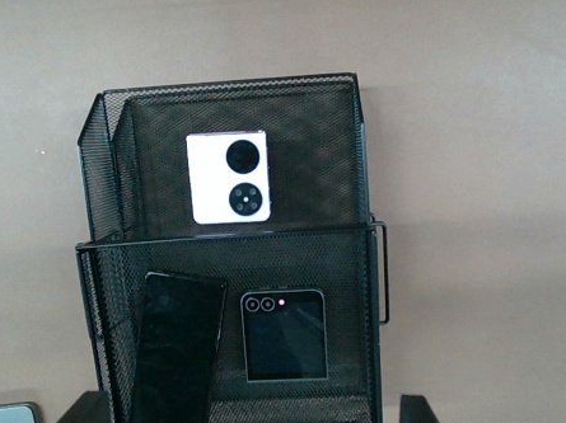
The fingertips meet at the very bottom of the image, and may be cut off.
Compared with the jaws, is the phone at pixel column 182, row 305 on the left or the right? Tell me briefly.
The answer is left.
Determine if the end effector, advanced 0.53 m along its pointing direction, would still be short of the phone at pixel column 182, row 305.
No.
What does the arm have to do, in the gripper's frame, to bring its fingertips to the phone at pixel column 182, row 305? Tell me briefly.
Go 0.082 m left, 0.039 m down and 0.265 m forward.
